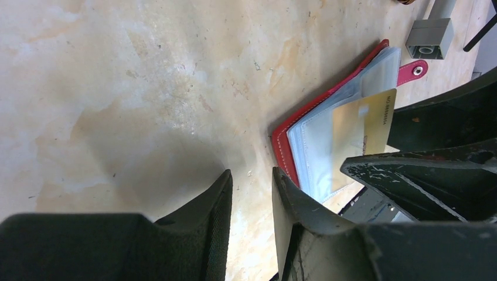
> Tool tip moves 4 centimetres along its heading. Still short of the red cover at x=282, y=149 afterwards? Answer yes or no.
no
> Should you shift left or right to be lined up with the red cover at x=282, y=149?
right
